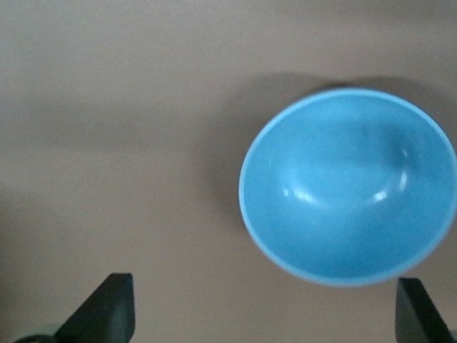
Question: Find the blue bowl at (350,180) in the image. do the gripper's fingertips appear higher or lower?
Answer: lower

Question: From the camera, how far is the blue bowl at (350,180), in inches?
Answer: 12.8

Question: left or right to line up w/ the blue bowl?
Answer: right

